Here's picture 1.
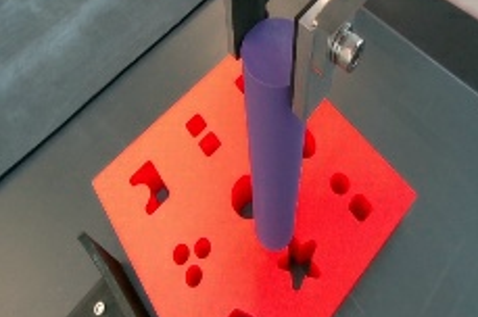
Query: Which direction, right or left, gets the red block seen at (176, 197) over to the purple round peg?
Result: right
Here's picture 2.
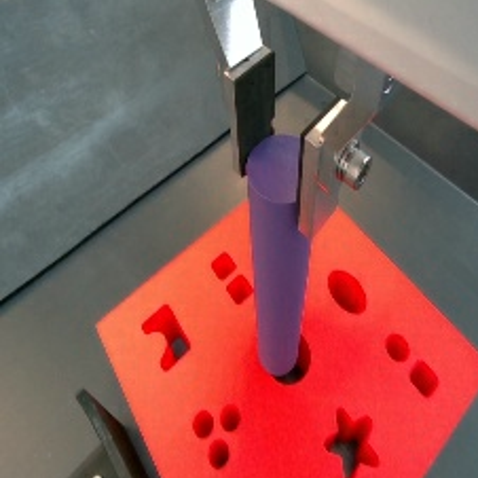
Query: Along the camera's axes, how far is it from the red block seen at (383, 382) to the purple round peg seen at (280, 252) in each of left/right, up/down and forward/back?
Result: 8.4 centimetres left / 7.4 centimetres up / 9.3 centimetres back
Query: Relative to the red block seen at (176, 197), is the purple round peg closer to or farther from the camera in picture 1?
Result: closer
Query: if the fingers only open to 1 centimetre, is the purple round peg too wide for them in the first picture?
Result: yes
